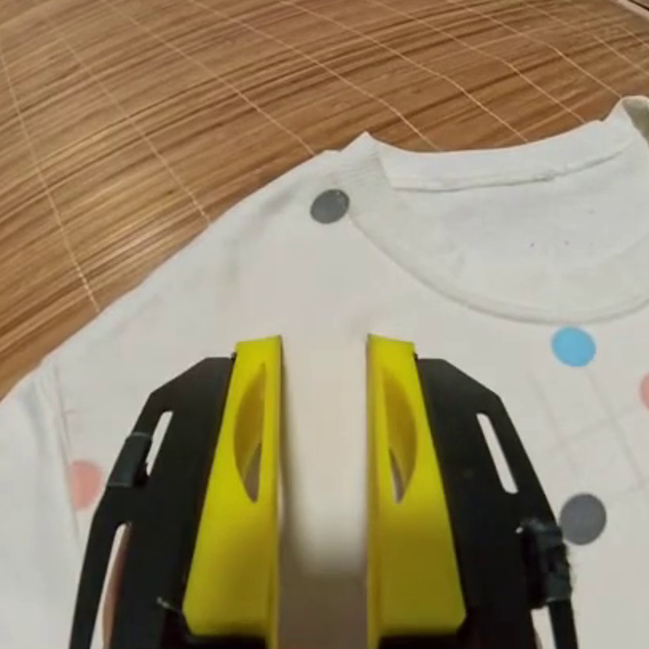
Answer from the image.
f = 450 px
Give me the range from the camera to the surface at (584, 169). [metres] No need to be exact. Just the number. 0.25
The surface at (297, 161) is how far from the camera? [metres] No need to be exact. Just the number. 0.26
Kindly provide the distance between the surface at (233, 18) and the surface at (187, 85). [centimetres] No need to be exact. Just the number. 14
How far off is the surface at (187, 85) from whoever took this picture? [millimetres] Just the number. 320
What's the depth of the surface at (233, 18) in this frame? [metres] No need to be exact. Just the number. 0.39
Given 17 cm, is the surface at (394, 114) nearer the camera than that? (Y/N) N
